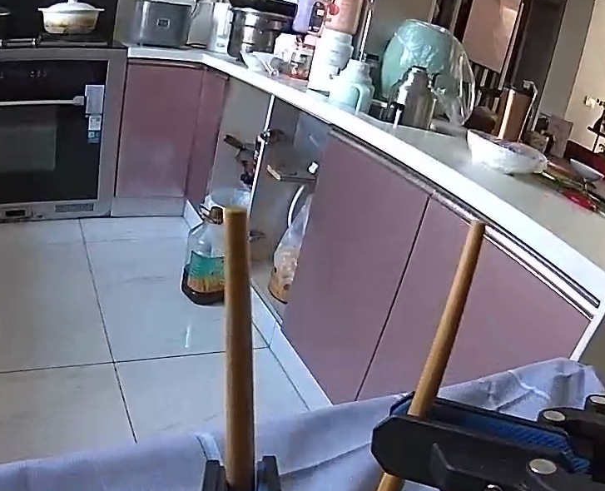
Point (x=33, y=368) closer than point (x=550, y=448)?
No
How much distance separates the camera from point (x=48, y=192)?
2.07 metres
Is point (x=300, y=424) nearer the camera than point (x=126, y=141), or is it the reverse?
Point (x=300, y=424)
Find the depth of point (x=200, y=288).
1.78 metres
